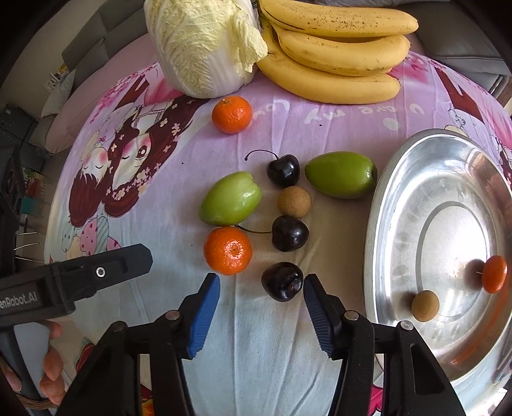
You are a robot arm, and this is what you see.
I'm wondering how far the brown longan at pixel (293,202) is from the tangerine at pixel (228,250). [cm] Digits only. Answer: 6.0
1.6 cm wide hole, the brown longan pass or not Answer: no
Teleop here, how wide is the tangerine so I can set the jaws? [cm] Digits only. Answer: 3.7
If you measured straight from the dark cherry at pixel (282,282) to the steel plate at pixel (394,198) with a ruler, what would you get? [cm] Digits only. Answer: 10.9
